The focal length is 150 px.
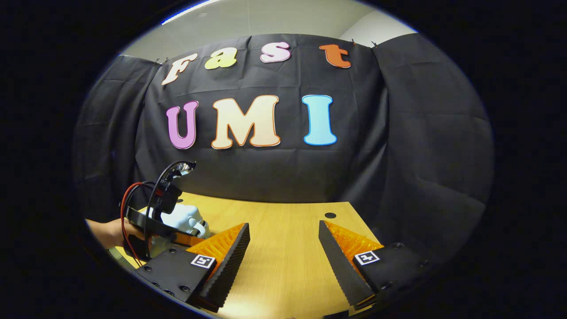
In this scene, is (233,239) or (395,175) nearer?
(233,239)

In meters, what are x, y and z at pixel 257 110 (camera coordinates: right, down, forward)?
(-0.138, -0.314, 0.698)

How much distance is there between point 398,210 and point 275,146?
86.4 cm

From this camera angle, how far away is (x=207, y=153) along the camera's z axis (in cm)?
71.8

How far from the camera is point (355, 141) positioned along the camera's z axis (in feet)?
2.359

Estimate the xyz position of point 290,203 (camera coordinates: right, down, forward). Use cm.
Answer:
(4.0, 25.7, 76.5)

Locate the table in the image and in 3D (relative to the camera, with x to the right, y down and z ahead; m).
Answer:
(283, 221), at (0.002, 0.300, 0.591)

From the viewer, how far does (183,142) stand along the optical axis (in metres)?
0.687

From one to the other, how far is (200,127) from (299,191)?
0.702 metres

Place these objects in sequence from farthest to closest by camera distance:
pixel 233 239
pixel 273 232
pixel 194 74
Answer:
pixel 194 74, pixel 273 232, pixel 233 239

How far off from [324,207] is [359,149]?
426mm

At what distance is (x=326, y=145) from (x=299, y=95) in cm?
35.0

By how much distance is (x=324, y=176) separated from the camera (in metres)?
0.748

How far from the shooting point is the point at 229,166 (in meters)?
0.740

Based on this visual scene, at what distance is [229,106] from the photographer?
68.0cm

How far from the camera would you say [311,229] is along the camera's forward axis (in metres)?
0.531

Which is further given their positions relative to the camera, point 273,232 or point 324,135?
point 324,135

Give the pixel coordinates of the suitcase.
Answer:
[184,218]

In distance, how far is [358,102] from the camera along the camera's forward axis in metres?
0.688
